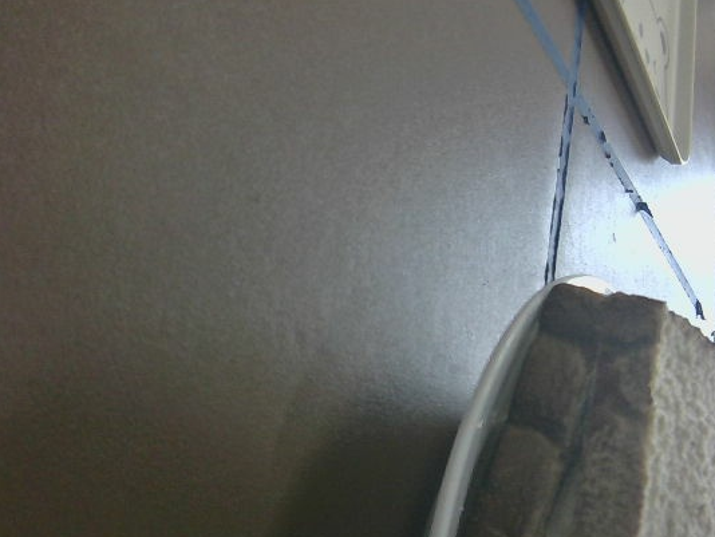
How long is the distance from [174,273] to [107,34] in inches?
1.67

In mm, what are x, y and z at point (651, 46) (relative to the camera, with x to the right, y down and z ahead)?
(194, -147, 409)

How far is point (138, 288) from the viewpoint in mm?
110

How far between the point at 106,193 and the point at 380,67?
0.298ft

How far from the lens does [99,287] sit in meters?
0.105

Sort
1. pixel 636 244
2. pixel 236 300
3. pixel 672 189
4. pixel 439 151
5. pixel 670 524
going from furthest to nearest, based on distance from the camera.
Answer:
1. pixel 672 189
2. pixel 636 244
3. pixel 439 151
4. pixel 670 524
5. pixel 236 300

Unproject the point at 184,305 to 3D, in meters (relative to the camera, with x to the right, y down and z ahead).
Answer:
(-0.032, 0.007, 0.117)

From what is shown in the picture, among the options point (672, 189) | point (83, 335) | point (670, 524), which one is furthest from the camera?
point (672, 189)

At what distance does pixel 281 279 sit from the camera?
0.450 ft

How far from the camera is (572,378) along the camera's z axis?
0.156 meters

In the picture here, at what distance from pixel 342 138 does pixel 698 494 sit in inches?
5.62

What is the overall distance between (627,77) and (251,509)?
32.7 cm

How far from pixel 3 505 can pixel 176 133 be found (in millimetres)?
68

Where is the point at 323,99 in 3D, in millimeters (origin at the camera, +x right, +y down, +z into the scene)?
(-8, -40, 152)

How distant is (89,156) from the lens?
0.345 feet

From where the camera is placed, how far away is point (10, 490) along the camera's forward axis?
0.092m

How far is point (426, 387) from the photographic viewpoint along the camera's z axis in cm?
17.9

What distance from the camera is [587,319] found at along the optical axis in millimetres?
158

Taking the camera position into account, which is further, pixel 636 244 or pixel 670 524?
pixel 636 244

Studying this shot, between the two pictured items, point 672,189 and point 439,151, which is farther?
point 672,189

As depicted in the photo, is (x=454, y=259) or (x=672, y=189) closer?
(x=454, y=259)

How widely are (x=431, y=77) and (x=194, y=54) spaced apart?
0.089 meters

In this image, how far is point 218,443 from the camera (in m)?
0.121
